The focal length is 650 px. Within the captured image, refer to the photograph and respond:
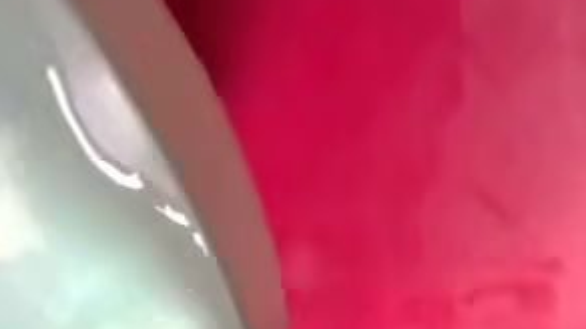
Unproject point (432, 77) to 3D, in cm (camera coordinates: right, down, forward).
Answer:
(2.4, -1.5, 11.4)

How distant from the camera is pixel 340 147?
4.98 inches

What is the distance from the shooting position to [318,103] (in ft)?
0.402

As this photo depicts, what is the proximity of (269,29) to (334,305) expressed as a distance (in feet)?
0.219

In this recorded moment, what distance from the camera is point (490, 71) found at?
0.364ft

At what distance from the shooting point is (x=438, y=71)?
11.3cm

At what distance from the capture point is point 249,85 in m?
0.124

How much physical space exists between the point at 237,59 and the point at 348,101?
2.2cm

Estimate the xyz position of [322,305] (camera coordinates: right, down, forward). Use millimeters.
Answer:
(7, 32, 151)

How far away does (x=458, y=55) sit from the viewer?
11.1 cm

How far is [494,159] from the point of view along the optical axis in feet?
0.392

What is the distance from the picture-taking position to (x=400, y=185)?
0.128m

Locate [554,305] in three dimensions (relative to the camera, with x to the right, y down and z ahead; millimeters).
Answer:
(53, 28, 134)

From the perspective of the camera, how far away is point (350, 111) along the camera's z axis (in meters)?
0.122

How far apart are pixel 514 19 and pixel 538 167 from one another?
0.029 m

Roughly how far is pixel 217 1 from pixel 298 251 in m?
0.057

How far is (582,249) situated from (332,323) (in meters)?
0.058
